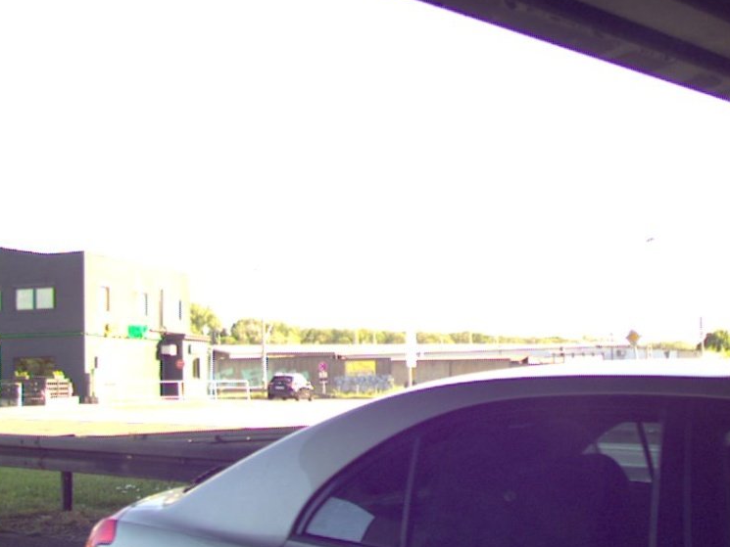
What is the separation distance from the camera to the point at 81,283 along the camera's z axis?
48.5m

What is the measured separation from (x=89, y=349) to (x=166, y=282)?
850 cm

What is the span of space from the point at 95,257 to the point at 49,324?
3.88m

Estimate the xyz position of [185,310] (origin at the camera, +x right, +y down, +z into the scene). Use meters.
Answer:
(-10.50, 2.21, 57.71)

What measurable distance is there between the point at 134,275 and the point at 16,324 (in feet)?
21.7

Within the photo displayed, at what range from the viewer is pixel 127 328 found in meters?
51.9

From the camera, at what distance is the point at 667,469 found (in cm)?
324

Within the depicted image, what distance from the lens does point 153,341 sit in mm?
54396

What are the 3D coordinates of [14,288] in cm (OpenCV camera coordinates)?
(-1747, 84, 4947)

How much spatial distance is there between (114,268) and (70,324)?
4270 mm

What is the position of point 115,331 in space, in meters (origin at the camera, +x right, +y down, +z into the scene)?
(-12.77, 2.96, 50.33)

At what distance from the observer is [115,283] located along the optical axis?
50937 mm

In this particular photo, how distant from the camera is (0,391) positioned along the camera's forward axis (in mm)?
45717

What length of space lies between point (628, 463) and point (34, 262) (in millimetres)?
49037

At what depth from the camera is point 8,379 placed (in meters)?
49.3

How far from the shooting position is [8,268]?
4965 cm

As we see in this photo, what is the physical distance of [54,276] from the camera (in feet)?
160
